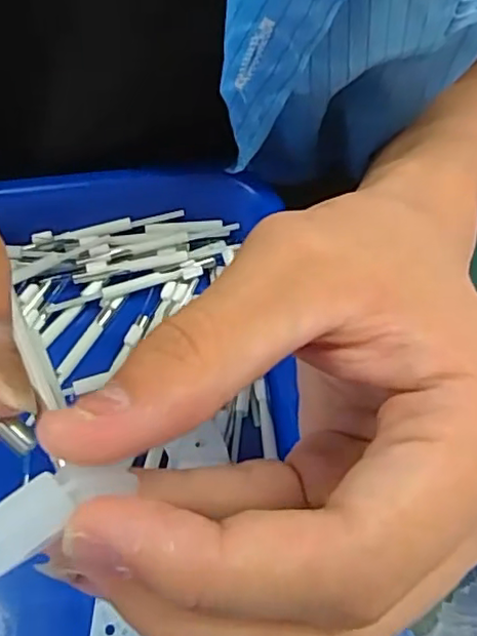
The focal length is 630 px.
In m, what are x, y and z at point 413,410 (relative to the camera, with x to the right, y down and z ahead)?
(0.033, 0.018, 0.121)

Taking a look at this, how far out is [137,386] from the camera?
10.9 centimetres

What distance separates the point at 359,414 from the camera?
0.164m

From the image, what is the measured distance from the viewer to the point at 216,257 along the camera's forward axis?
26.3 cm

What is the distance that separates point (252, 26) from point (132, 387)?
0.352 ft

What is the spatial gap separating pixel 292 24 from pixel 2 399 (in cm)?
11.9

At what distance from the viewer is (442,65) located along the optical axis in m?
0.212

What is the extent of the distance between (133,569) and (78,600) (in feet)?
0.397

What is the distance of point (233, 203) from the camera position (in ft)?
0.874

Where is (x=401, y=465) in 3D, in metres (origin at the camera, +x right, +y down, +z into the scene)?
(0.028, 0.025, 0.109)

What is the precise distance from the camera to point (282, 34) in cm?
16.6

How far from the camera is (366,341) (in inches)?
5.19

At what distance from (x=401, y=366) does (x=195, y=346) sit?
0.140ft

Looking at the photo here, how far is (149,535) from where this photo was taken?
9.7 centimetres

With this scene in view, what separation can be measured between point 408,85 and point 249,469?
0.469ft

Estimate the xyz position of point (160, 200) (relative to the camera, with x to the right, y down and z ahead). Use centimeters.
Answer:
(-3.4, -5.0, 26.8)

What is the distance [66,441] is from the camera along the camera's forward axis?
0.335 ft
